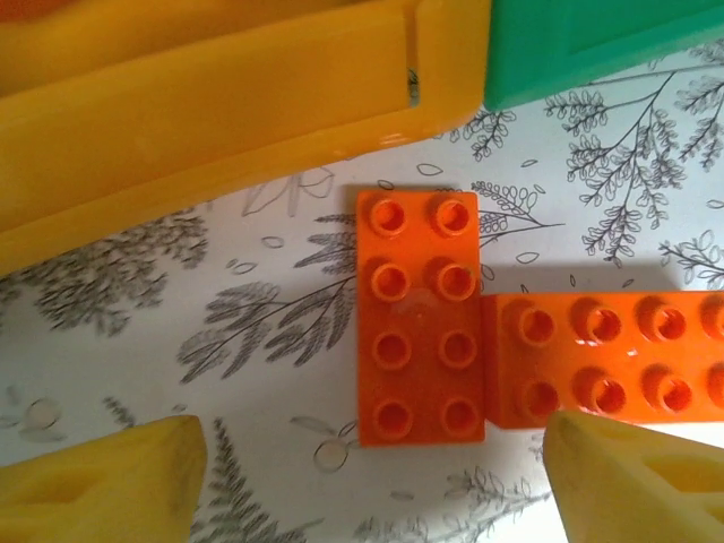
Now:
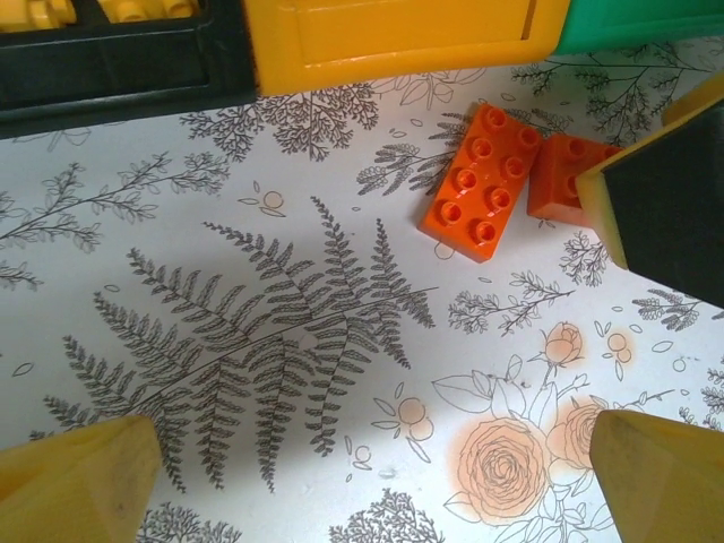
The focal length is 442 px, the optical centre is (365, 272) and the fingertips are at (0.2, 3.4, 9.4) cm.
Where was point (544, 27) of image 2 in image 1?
[450, 77]
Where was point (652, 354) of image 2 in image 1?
out of view
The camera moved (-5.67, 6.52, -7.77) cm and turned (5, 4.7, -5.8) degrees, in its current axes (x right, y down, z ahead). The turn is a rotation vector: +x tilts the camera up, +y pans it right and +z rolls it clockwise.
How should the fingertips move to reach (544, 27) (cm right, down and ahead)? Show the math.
In image 1: (450, 77)
Lens distortion: small
Corrected for the turn = (450, 77) rotated by (-5, -4.7, 5.8) degrees = (427, 131)
Disparity in x = 427 - 544 = -117 px
Pixels from centre = 427 - 365 = 62 px
Depth = (focal length * move right - pixels from centre * move ahead) / disparity = (442 * (-5.67) - 62 * (-7.77)) / (-117) = (-2506.14 - (-481.74)) / (-117) = -2024.4 / (-117) = 17.3 cm
Right of the camera ~ 7.1 cm
Down from the camera ~ -9.7 cm
From the fingertips = (right, down, depth) - fingertips = (7.1, -9.7, 17.3) - (0.2, 3.4, 9.4) = (6.9, -13.1, 7.9) cm
Between the fingers? no
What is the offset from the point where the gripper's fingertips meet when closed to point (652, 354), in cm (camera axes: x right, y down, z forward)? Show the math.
In image 1: out of view, so can't triangulate
Depth ~ 19.5 cm
Right of the camera ~ 12.8 cm
Down from the camera ~ 3.7 cm
From the fingertips = (right, down, depth) - fingertips = (12.8, 3.7, 19.5) - (0.2, 3.4, 9.4) = (12.6, 0.3, 10.1) cm
Between the fingers? no
